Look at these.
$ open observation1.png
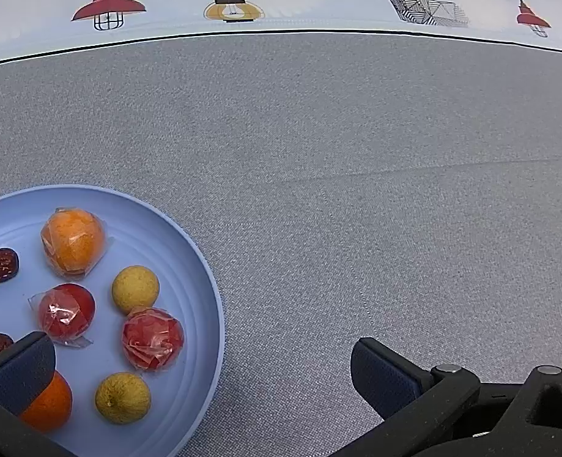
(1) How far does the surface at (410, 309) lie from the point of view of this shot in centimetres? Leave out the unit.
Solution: 27.2
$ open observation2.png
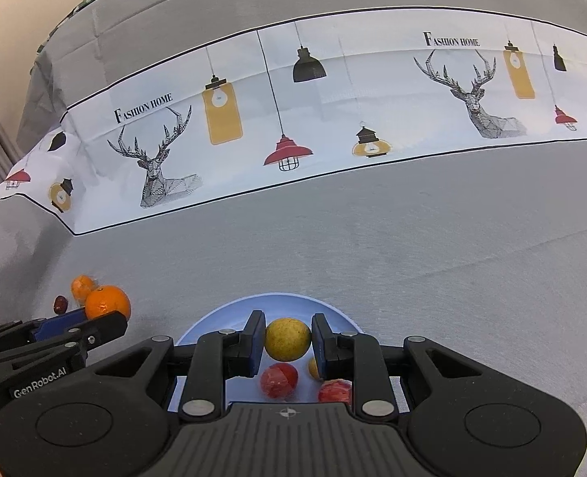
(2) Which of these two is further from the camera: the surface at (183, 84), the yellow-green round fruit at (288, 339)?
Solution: surface at (183, 84)
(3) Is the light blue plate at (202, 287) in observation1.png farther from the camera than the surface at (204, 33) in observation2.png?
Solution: No
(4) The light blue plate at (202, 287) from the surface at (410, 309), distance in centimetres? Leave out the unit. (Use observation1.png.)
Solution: 12.8
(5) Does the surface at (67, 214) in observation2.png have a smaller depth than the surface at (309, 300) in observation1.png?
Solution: No
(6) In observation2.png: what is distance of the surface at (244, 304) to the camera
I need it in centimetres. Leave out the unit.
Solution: 28.6
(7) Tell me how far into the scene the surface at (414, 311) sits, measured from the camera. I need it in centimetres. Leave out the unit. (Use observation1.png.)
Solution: 27.2
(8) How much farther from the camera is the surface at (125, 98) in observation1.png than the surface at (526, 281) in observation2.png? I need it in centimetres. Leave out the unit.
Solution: 11.3
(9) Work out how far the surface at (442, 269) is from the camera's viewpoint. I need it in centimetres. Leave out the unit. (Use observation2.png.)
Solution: 28.8
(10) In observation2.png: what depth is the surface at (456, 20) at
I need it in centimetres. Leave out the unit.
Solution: 41.2
